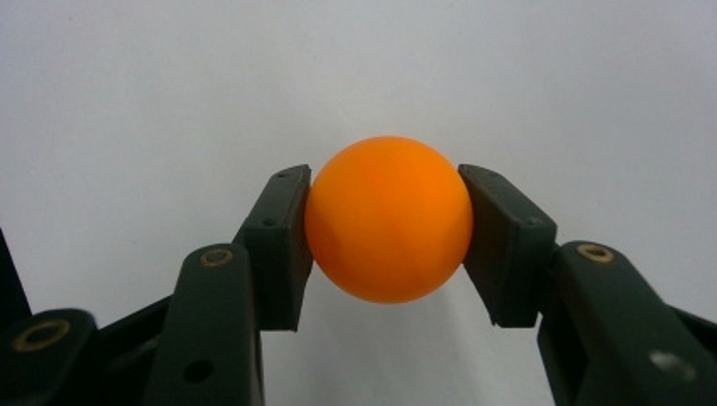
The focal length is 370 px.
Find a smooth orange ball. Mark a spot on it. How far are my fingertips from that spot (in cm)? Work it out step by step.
Where the fingertips would meet: at (386, 224), depth ≈ 11.2 cm
Smooth orange ball: at (389, 213), depth ≈ 8.5 cm
Ahead = object depth − fingertip depth = 8.5 − 11.2 = -2.7 cm
Right of the fingertips ≈ -0.1 cm
Down from the fingertips ≈ -0.4 cm
Total distance = √(ahead² + right² + down²) = √((-2.7)² + (-0.1)² + (-0.4)²) = 2.7 cm
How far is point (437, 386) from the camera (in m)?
0.154
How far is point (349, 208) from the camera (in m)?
0.088
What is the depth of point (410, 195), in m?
0.086
